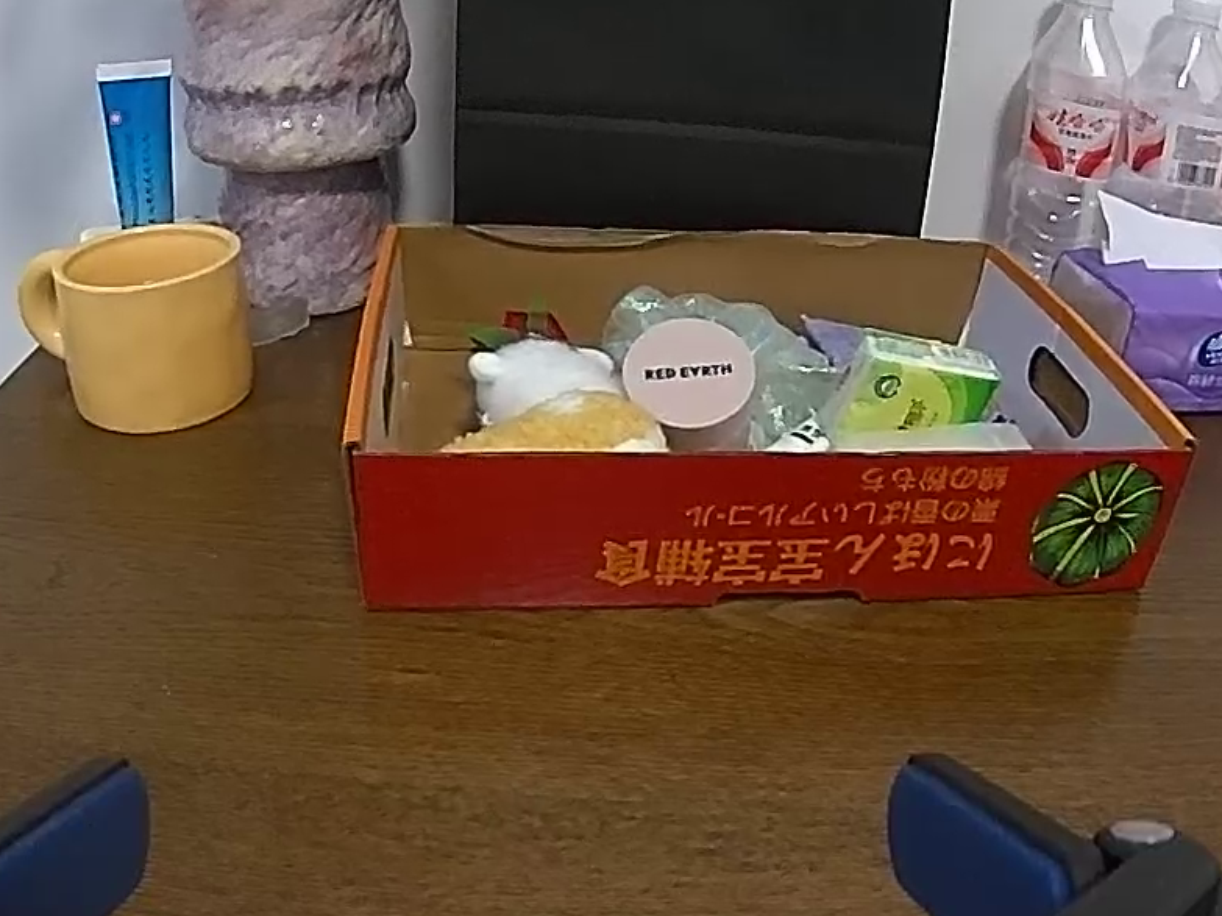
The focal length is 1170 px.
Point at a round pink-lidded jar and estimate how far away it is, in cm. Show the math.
Pixel: (687, 373)
Edges: (623, 383), (756, 383)
Size in pixels = 756 - 623 = 133 px
True size ≈ 5.4 cm
Distance = focal length * true size / size in pixels = 1170 * 5.4 / 133 = 47.5 cm
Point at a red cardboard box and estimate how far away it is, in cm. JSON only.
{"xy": [768, 534], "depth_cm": 41.4}
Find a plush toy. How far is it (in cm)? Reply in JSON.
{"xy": [554, 378], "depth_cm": 46.8}
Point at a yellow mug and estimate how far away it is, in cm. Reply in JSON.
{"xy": [144, 326], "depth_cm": 51.5}
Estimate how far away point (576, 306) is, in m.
0.602
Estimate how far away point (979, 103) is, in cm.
66.6
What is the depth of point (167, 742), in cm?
36.6
